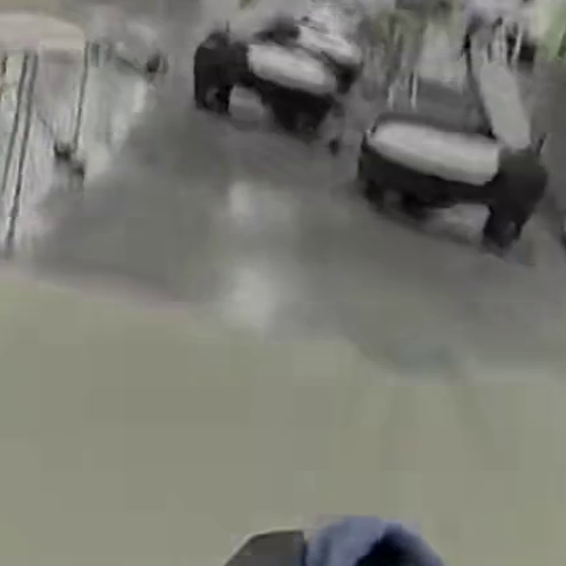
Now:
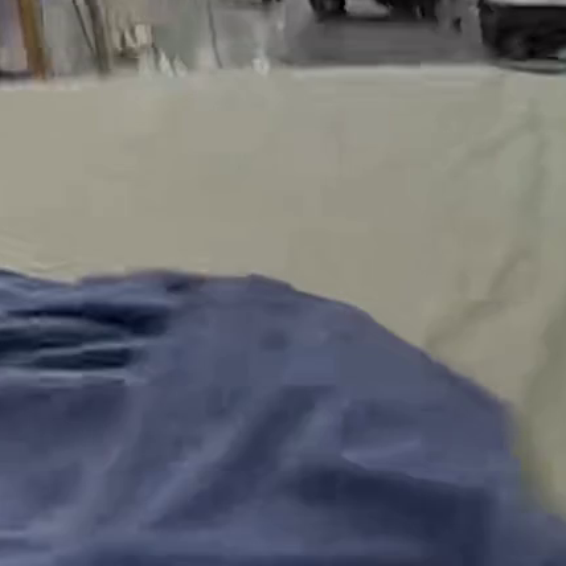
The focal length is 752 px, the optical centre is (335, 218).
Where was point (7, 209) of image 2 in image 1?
out of view
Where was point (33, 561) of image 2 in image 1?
out of view
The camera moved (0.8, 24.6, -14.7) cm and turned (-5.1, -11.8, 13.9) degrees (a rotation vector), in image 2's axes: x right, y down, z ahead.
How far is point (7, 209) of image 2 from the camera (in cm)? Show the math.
In image 1: out of view, so can't triangulate
Estimated depth ~ 61.0 cm
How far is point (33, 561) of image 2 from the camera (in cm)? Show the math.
In image 1: out of view, so can't triangulate
Estimated depth ~ 27.1 cm
